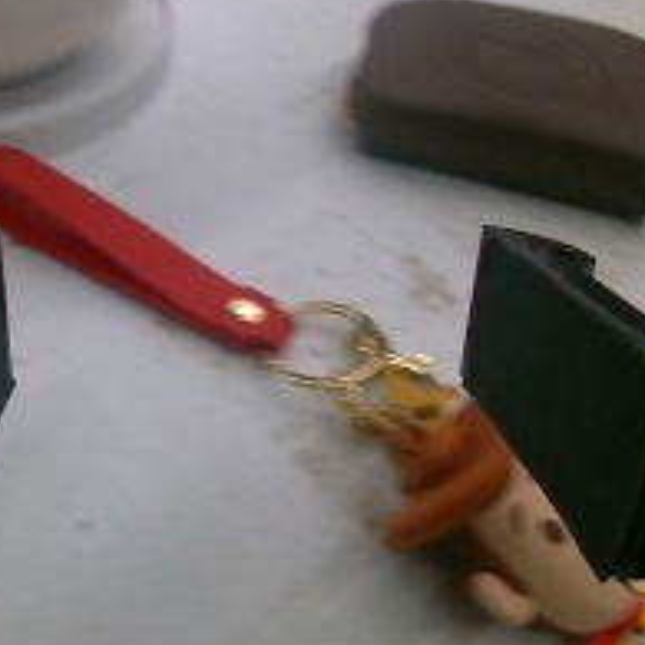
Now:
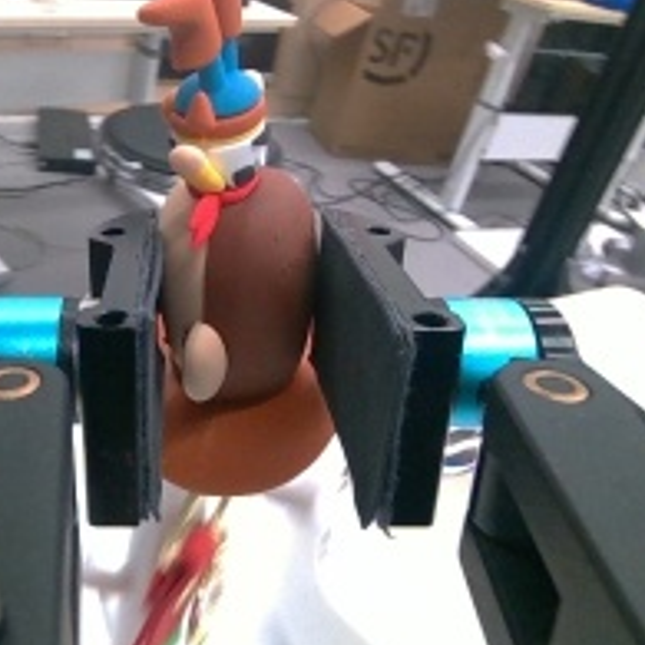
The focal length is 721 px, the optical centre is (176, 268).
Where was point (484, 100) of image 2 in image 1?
out of view
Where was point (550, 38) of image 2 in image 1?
out of view
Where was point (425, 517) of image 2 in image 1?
on the gripper
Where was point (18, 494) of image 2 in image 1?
on the gripper
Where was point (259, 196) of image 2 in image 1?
moved
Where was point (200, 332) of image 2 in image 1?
moved
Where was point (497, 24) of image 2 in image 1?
out of view
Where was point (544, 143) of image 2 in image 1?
out of view
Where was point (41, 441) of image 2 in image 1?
on the gripper
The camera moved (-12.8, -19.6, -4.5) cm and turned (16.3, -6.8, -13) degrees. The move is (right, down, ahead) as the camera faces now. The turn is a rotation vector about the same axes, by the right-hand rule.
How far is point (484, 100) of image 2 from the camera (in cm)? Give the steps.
In image 1: out of view, so can't triangulate
Depth by eye ≈ 229.9 cm
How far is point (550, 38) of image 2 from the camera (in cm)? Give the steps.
In image 1: out of view, so can't triangulate
Depth by eye ≈ 234.9 cm
